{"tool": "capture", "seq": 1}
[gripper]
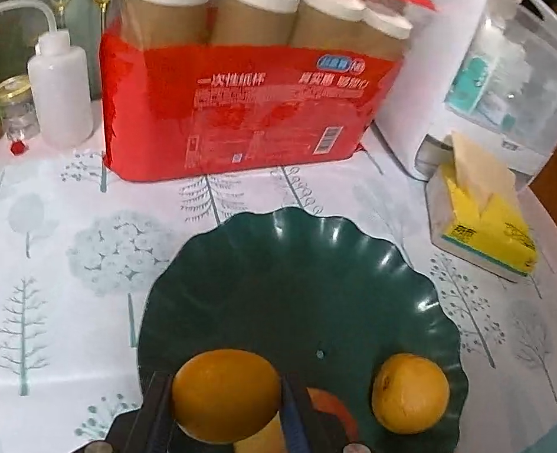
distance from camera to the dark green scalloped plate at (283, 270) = 28 cm.
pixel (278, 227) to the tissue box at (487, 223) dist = 22 cm.
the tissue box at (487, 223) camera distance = 34 cm.
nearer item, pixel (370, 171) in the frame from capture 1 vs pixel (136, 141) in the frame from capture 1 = Pixel (136, 141) in the frame from capture 1.
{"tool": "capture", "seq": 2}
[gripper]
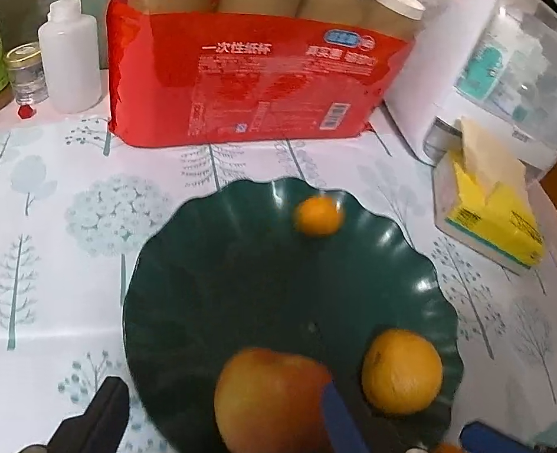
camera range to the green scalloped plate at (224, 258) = 26 cm.
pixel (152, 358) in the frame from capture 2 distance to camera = 19 cm.
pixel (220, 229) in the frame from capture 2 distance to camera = 26 cm.
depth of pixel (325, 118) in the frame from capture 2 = 37 cm.
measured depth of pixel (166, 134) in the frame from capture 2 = 31 cm.
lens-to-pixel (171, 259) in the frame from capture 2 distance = 23 cm.
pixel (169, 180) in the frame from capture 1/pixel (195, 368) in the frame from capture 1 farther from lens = Pixel (169, 180) in the frame from capture 1.
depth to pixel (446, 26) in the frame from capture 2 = 32 cm.
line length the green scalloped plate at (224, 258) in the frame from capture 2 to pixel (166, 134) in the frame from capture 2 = 14 cm.
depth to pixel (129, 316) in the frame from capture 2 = 19 cm.
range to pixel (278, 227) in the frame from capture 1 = 30 cm.
